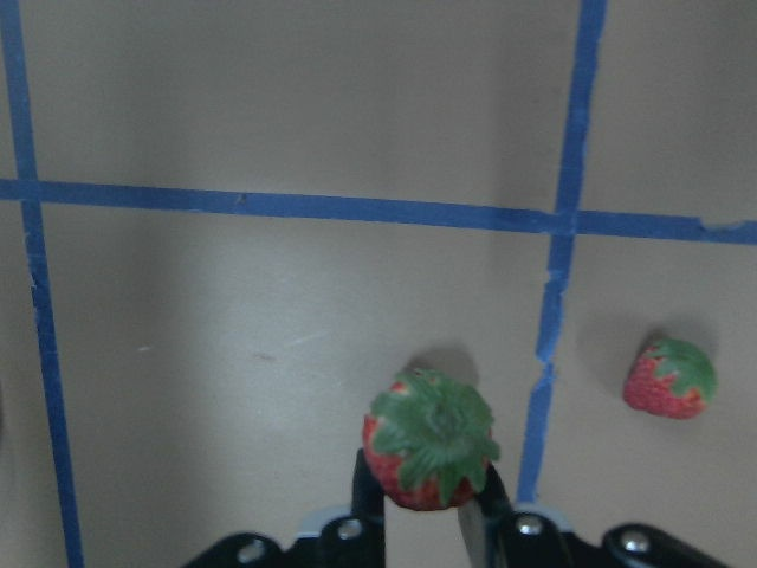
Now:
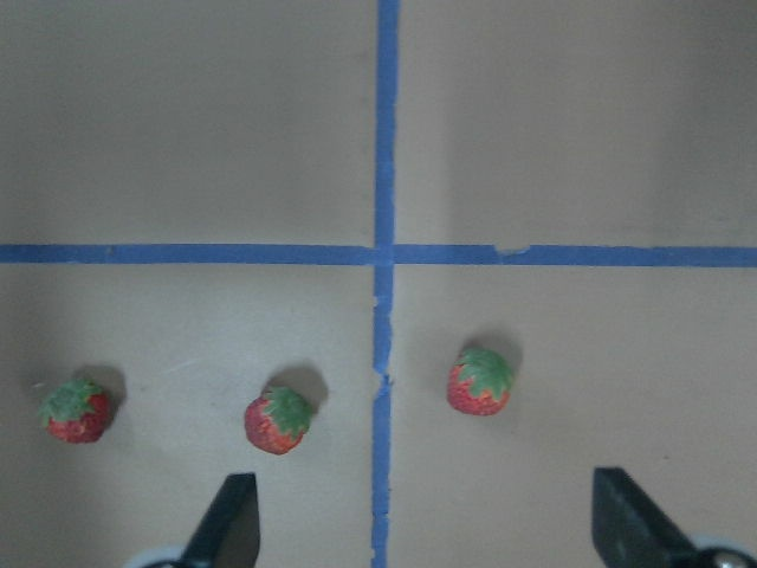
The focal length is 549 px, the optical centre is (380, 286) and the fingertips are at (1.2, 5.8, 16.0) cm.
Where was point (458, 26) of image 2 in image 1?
out of view
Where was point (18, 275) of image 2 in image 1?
[132, 221]
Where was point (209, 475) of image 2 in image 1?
[331, 462]
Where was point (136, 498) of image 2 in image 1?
[244, 482]
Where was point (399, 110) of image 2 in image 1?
[603, 47]
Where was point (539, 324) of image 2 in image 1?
[745, 315]
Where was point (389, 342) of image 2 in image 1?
[559, 325]
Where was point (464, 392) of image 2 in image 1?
[662, 390]
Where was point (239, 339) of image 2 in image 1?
[380, 310]
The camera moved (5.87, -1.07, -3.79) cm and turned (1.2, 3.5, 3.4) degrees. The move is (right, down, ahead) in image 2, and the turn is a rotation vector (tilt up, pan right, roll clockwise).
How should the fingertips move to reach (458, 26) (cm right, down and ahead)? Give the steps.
Match in image 1: out of view, so can't triangulate
Depth by eye ≈ 24.1 cm
Right of the camera = (x - centre x) × depth / focal length = (458 - 380) × 24.1 / 549 = 3.4 cm
Down from the camera = (y - centre y) × depth / focal length = (26 - 286) × 24.1 / 549 = -11.4 cm
From the fingertips = (right, down, depth) - fingertips = (3.4, -11.4, 24.1) - (1.2, 5.8, 16.0) = (2.2, -17.2, 8.1) cm
Between the fingers? no
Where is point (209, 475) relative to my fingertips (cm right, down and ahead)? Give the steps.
Match in image 1: (331, 462)
Lens distortion: small
With the camera's turn undone = (331, 462) rotated by (-1.2, -3.5, -3.4) degrees = (308, 480)
Shift in x = 308 - 209 = 99 px
Pixels from centre = 308 - 380 = -72 px
Depth = (focal length × move right - pixels from centre × move ahead) / shift = (549 × 5.87 - (-72) × (-3.79)) / 99 = (3222.63 - 272.88) / 99 = 2949.75 / 99 = 29.8 cm
Right of the camera = (x - centre x) × depth / focal length = (209 - 380) × 29.8 / 549 = -9.3 cm
Down from the camera = (y - centre y) × depth / focal length = (475 - 286) × 29.8 / 549 = 10.3 cm
From the fingertips = (right, down, depth) - fingertips = (-9.3, 10.3, 29.8) - (1.2, 5.8, 16.0) = (-10.5, 4.5, 13.8) cm
Between the fingers? no
